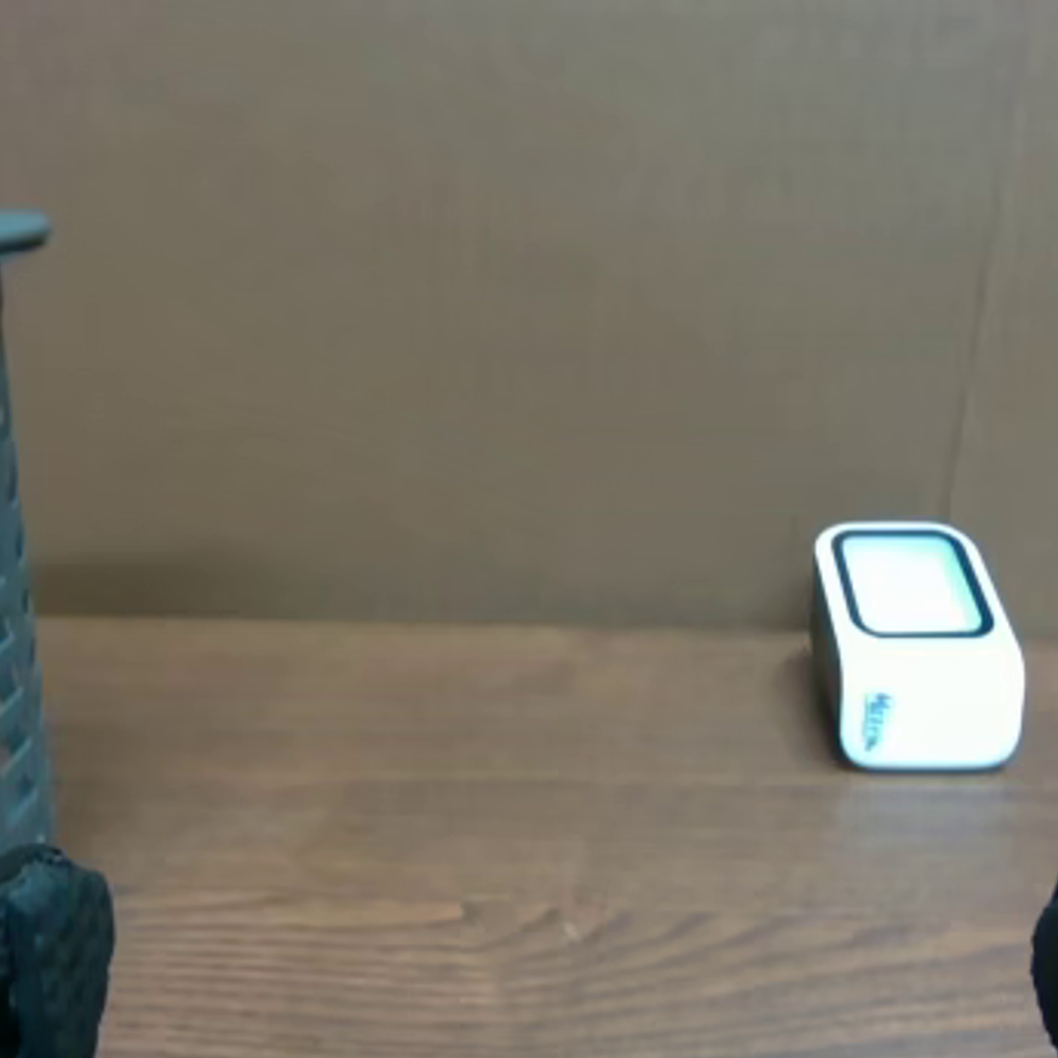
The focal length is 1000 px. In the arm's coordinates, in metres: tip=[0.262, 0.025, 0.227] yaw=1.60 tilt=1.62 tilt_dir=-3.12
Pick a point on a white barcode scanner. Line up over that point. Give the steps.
White barcode scanner: at (915, 654)
Spot straight below the gripper: below the picture
Offset right in the picture ≈ 0.172 m
Offset up in the picture ≈ 0.354 m
Picture right, in the arm's axes = (cos(yaw), sin(yaw)) = (cos(1.60), sin(1.60)) = (-0.029, 1.000)
Picture up, in the arm's axes = (-sin(yaw), cos(yaw)) = (-1.000, -0.029)
Move = offset right * picture right + offset up * picture up = 0.172 * (-0.029, 1.000) + 0.354 * (-1.000, -0.029) = (-0.359, 0.162) m
Goal = tip + move = (0.262, 0.025) + (-0.359, 0.162) = (-0.097, 0.187) m
Distance to move = sqrt((-0.359)^2 + 0.162^2) = 0.394 m
Lined up to begin with (within 0.02 m)? 0.394 >= 0.02, so no
